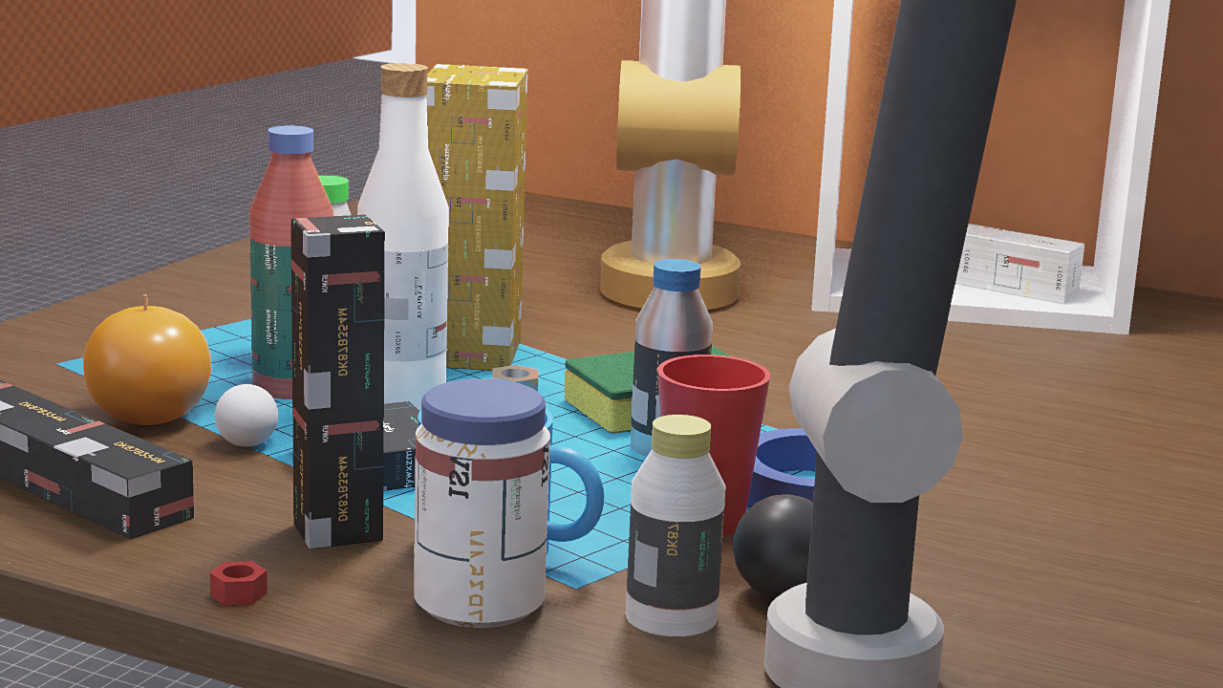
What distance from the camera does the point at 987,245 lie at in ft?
5.312

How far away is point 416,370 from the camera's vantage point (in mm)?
1307

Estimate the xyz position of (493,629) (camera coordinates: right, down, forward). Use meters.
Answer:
(-0.061, 0.148, 1.017)

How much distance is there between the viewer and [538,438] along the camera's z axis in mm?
1004

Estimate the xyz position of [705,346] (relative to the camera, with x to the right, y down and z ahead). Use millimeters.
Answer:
(60, 2, 1248)

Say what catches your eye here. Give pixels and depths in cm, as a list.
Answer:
- bottle (675,531): 99.9 cm

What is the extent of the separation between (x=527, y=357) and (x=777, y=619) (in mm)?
523

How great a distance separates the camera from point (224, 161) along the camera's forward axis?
4979mm

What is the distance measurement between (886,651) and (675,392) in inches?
9.31

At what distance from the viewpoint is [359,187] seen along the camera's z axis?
187.34 inches

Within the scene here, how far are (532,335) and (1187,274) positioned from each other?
59.0 centimetres

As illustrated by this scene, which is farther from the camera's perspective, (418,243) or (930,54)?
(418,243)

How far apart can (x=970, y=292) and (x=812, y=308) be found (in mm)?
134

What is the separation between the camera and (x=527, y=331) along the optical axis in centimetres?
151.5

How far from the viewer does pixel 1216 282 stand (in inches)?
66.30

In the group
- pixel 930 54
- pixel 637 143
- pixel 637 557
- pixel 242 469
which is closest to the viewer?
pixel 930 54

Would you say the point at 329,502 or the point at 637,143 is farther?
the point at 637,143

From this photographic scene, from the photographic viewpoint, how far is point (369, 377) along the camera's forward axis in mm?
1087
